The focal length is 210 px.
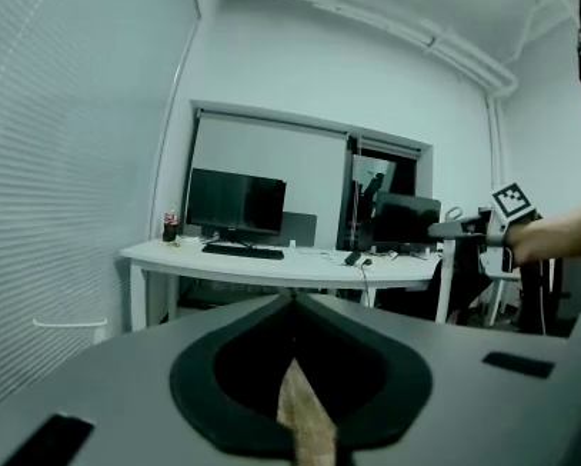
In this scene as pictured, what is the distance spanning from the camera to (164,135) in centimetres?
112.6

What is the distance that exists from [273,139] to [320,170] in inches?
18.54

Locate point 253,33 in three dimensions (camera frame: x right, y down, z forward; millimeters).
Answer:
(-330, -1678, 1337)

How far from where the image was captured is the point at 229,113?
1535mm

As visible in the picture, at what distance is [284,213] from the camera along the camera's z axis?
1.50 metres

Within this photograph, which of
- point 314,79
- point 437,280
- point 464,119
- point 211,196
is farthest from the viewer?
point 464,119

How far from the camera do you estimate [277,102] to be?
1450 mm

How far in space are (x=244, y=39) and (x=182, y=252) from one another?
174.5 cm

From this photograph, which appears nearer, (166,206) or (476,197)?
(166,206)

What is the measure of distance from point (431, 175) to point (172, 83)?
2.27m

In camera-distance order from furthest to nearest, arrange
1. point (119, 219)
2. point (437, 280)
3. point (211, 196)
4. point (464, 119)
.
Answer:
point (464, 119) → point (211, 196) → point (437, 280) → point (119, 219)

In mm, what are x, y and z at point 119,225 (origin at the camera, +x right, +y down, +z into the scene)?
(-809, -9, 867)

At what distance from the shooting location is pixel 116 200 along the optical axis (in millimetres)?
816

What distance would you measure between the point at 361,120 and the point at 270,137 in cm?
79.0

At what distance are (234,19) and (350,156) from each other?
5.442 feet

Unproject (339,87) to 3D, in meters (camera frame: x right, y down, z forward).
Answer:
(0.415, -1.208, 1.519)

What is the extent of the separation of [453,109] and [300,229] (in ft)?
7.09

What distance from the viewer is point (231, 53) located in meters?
1.34

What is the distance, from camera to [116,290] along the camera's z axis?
0.90m

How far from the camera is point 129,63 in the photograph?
1.979 ft

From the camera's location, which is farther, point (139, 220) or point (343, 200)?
point (343, 200)

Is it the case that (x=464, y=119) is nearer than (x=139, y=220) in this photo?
No

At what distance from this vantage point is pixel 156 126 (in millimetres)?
1018
